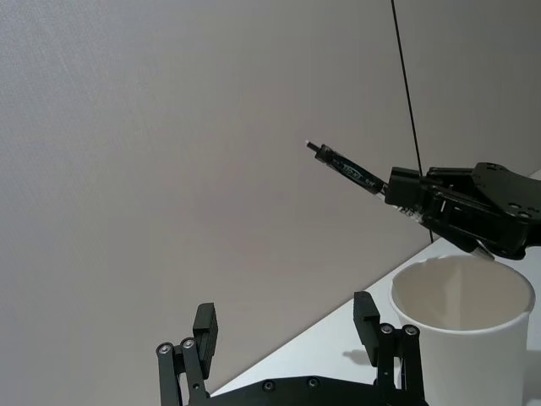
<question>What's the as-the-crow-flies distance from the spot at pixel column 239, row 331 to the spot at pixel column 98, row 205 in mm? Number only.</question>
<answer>196</answer>
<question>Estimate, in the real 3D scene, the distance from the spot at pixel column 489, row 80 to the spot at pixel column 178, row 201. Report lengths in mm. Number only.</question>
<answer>511</answer>
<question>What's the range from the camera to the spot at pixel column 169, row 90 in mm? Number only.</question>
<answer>296</answer>
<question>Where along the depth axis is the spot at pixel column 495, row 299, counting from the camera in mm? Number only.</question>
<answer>237</answer>
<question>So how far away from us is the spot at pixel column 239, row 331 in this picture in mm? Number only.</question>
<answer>363</answer>
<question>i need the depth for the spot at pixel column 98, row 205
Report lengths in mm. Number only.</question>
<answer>281</answer>
